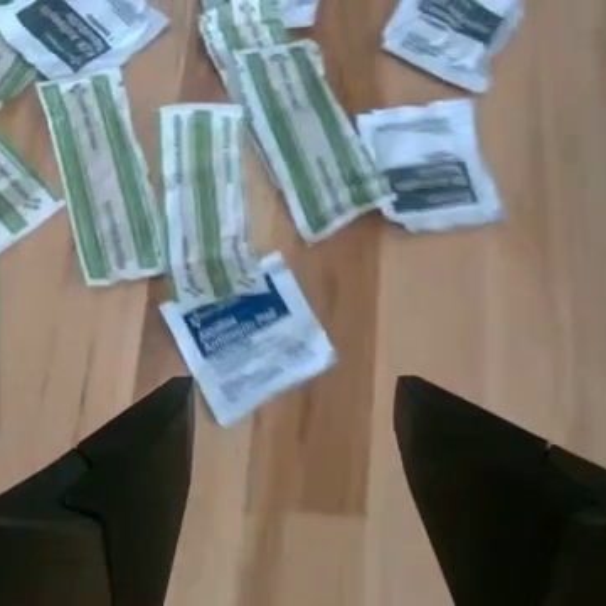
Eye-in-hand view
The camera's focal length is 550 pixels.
<question>Toward which side of the frame must the green-and-white strip sachet at (115, 216) be moved to get to the blue label at (224, 322)? Say left or right.</question>
<answer>right</answer>
<question>Up or down: where is the green-striped strip at (123, 152) in the image relative to the blue label at (224, 322)?</question>
<answer>up</answer>
<question>The green-striped strip at (123, 152) doesn't move. Which way, right or left, does the blue label at (224, 322) need to travel in the image to reach it?</question>
<answer>left</answer>
<question>On screen, relative to the blue label at (224, 322), is the green-and-white strip sachet at (115, 216) up or down?</question>
<answer>up</answer>
